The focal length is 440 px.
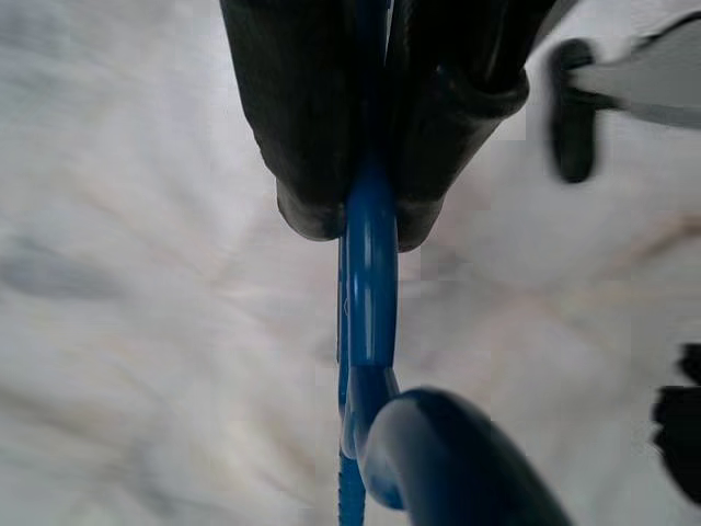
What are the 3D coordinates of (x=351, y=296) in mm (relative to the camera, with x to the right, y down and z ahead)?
(0, 5, 75)

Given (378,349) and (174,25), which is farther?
(174,25)

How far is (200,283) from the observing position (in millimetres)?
613

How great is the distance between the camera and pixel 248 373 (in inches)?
24.67

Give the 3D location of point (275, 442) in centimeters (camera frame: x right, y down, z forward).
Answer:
(-11.1, 25.4, 64.1)

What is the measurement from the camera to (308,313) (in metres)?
0.619

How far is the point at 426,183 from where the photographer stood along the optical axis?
0.240ft

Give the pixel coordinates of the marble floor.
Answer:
[130, 330]

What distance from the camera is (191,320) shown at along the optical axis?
0.619 meters

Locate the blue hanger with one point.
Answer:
(370, 285)

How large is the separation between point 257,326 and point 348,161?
22.62 inches

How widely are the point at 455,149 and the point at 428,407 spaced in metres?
0.038

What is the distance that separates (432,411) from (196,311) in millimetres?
603

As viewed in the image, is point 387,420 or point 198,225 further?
point 198,225

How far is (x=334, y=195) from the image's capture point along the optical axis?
74 millimetres

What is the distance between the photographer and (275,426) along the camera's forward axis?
0.637 metres

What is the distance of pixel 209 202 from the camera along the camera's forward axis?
60.3cm

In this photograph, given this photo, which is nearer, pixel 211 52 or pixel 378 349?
pixel 378 349

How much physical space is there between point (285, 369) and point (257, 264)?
0.510 ft
